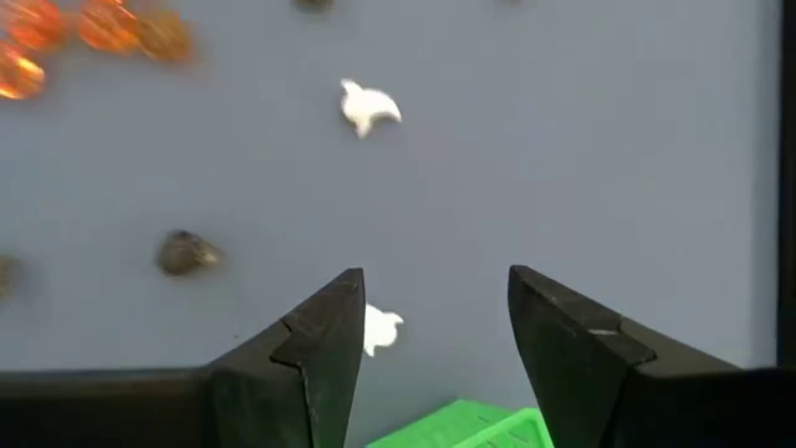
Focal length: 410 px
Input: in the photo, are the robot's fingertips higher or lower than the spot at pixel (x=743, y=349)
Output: Higher.
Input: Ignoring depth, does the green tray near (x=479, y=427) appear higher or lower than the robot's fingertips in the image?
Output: Lower.
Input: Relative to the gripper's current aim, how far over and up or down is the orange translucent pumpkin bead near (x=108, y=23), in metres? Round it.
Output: 0.14 m left; 0.08 m up.
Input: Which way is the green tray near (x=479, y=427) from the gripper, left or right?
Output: Right.
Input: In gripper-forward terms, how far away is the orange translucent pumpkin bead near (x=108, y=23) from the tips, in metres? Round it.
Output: 0.10 m.
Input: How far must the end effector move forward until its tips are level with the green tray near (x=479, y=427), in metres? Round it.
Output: 0.04 m.
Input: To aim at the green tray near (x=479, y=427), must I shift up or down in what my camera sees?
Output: Down.
